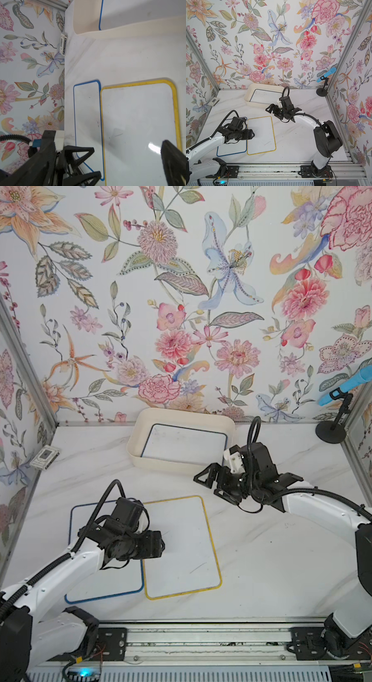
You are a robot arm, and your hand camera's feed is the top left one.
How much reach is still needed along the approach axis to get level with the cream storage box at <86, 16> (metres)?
0.364 m

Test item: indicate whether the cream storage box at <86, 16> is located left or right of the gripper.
Left

